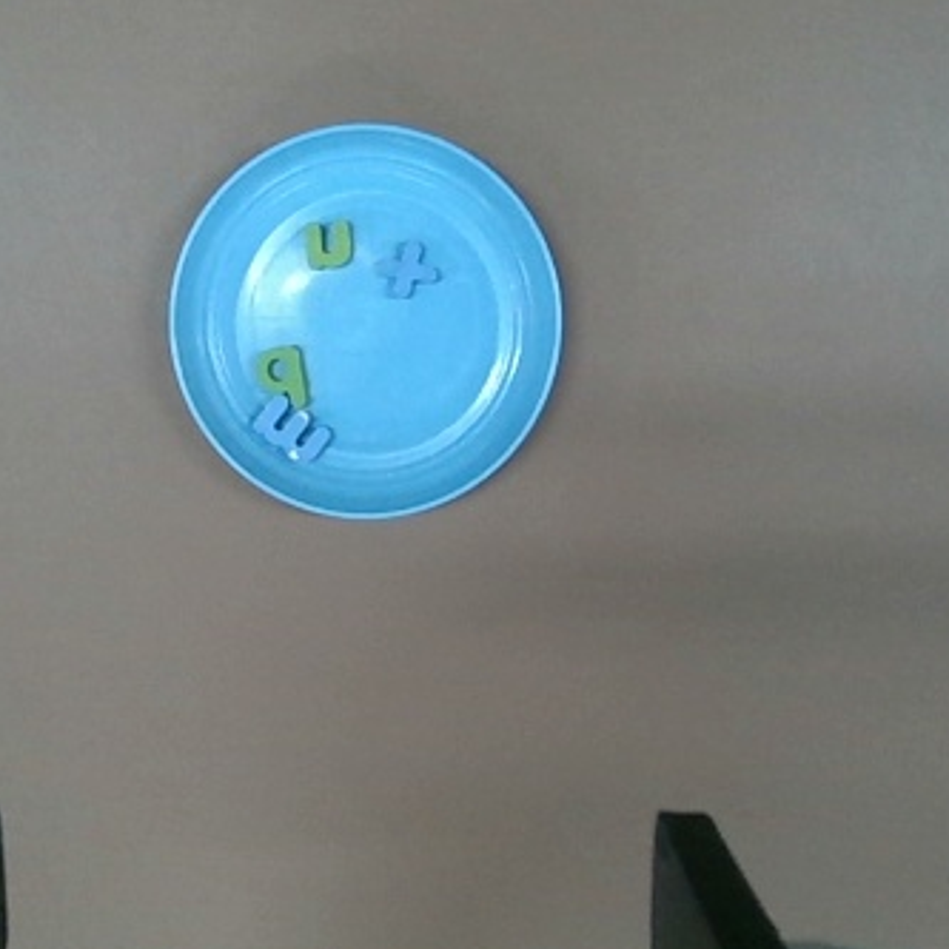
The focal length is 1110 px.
Relative to my gripper, is the blue plate at x=460, y=431 on the left or the right? Don't guess: give "not visible" if it isn't shown.
right
